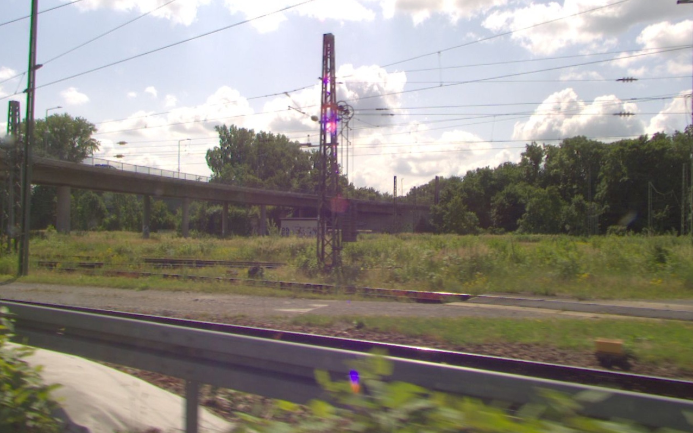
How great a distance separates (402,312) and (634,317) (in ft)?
14.9

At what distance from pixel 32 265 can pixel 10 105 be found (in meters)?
16.9

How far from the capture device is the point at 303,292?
14.0 meters

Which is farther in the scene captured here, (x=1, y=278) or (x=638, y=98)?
(x=638, y=98)

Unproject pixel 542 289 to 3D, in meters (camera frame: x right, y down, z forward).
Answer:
(5.43, 1.95, 14.88)

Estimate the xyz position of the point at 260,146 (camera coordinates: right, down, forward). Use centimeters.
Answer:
(-411, -319, 2528)

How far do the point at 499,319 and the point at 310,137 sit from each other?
16394mm

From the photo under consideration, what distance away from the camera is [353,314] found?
9.84 m

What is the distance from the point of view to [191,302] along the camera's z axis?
11892 mm

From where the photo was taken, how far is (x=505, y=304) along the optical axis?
41.5ft

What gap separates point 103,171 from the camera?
6146 centimetres

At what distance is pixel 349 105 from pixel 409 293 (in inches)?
361

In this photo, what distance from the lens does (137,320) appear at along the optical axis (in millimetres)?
9874

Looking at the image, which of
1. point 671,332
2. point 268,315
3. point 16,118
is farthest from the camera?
point 16,118

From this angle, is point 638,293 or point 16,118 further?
point 16,118

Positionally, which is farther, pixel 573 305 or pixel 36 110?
pixel 36 110

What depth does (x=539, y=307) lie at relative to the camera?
12.0 meters

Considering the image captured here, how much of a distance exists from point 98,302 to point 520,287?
36.4 ft

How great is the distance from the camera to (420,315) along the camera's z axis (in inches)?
393

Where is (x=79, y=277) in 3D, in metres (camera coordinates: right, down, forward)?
(-8.14, 1.80, 16.08)

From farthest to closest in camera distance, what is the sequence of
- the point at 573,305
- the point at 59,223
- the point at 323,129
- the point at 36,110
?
the point at 59,223
the point at 323,129
the point at 36,110
the point at 573,305

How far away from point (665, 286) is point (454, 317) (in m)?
8.94

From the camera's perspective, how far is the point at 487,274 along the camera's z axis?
17.5 metres
